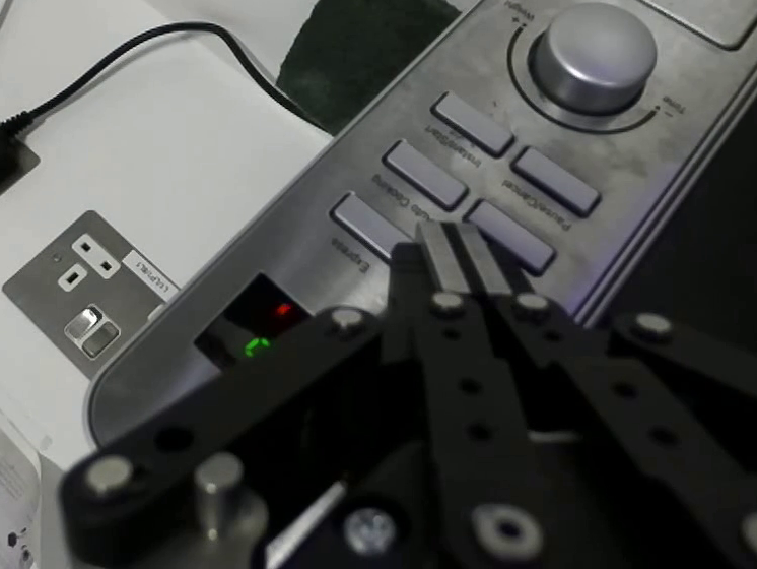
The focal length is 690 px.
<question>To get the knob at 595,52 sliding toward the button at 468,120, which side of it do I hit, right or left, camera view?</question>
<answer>right</answer>
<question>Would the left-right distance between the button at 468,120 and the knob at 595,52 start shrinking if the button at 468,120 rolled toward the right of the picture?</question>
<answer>yes</answer>
